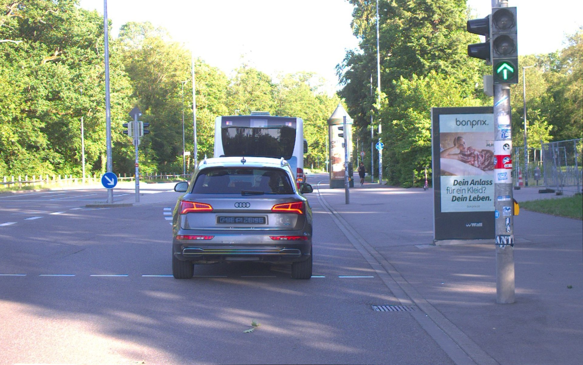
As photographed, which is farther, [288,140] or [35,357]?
[288,140]

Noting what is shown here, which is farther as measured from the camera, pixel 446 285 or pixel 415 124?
pixel 415 124

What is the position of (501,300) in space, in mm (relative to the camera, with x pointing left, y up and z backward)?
(-2409, -1369, -11829)

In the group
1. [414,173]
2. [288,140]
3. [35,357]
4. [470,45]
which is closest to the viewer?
[35,357]

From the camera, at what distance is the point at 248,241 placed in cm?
1285

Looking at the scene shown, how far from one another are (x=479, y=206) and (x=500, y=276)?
449 centimetres

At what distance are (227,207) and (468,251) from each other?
238 inches

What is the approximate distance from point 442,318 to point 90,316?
3.62 metres

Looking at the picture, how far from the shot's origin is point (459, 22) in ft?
249

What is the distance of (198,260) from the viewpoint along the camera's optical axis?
42.4 ft

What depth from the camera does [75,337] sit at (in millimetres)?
9254

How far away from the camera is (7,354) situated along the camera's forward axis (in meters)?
8.57

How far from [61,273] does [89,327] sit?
200 inches

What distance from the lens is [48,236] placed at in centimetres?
2188

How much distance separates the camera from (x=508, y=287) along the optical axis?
12876 millimetres

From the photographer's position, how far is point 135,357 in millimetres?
8425

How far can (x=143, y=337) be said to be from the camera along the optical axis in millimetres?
9343

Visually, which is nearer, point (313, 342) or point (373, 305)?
point (313, 342)

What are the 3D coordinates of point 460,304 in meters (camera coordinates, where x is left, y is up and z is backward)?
(-1.93, -1.40, -11.77)

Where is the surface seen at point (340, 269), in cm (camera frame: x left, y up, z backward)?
(-77, -135, -1562)

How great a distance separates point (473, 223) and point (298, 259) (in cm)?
628

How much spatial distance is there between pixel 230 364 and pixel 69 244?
12.3m

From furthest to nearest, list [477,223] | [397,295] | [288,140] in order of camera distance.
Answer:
[288,140]
[477,223]
[397,295]
